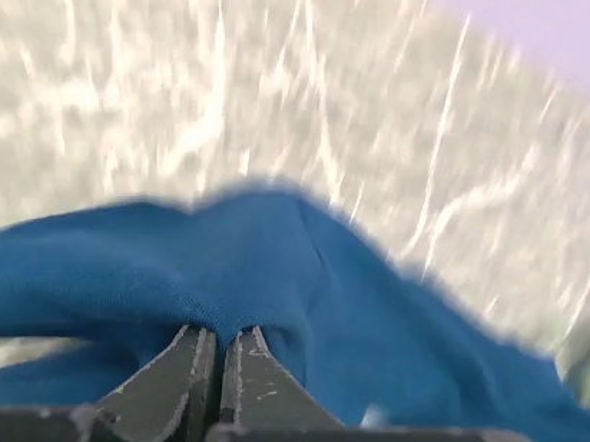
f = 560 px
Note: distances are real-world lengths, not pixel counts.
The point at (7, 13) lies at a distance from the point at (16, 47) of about 26 mm.
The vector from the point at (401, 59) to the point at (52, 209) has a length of 407 mm.
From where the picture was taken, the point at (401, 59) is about 616 mm away.
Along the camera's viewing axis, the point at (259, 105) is 488 mm out.
